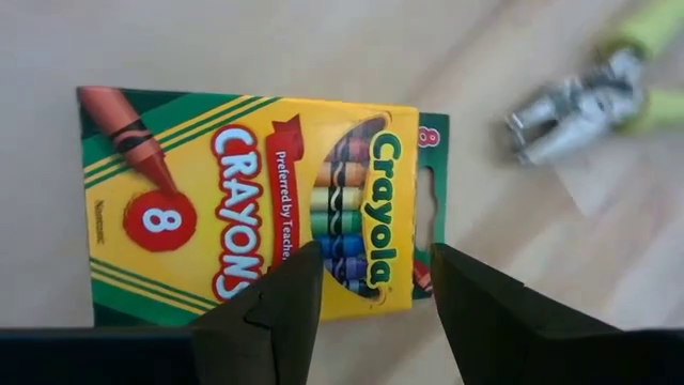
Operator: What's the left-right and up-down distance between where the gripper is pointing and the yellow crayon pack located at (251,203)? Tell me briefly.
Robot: About 3.7 centimeters to the left and 2.0 centimeters up.
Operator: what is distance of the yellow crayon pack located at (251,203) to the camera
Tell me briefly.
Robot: Approximately 9.8 centimeters.
